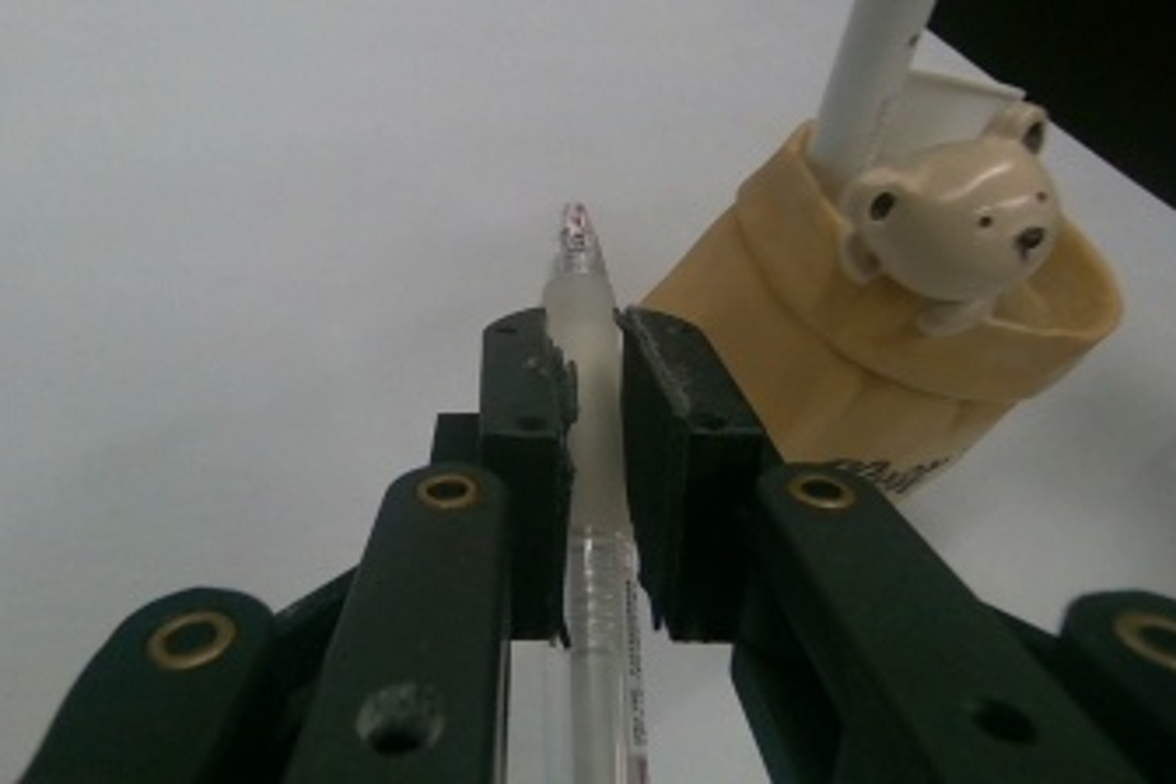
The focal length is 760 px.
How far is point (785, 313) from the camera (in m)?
0.149
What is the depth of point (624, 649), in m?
0.080
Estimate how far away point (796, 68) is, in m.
0.389
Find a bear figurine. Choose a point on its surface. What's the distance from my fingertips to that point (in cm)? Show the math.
Where the fingertips would meet: at (575, 377), depth ≈ 11.2 cm
Bear figurine: at (953, 215), depth ≈ 11.5 cm
Forward = object depth - fingertip depth = 11.5 - 11.2 = 0.3 cm
Right of the fingertips ≈ 5.8 cm
Down from the fingertips ≈ -2.5 cm
Distance = √(forward² + right² + down²) = √(0.3² + 5.8² + (-2.5)²) = 6.3 cm
